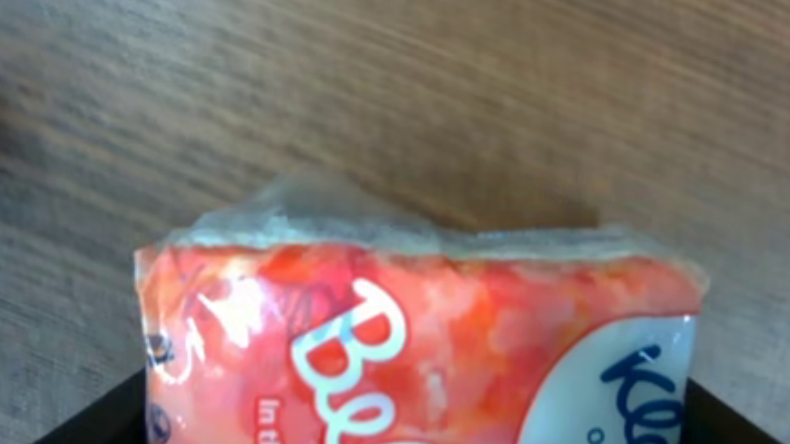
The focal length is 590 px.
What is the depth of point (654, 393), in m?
0.07
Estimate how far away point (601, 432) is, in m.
0.07
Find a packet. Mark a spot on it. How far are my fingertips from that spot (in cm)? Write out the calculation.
Where the fingertips would meet: at (411, 365), depth ~ 9.5 cm
Packet: at (379, 344), depth ~ 6.4 cm
Forward = object depth - fingertip depth = 6.4 - 9.5 = -3.1 cm
Right of the fingertips ~ -0.3 cm
Down from the fingertips ~ -1.4 cm
Straight-line distance = sqrt(forward**2 + right**2 + down**2) = sqrt((-3.1)**2 + (-0.3)**2 + (-1.4)**2) = 3.4 cm
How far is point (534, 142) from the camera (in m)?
0.10
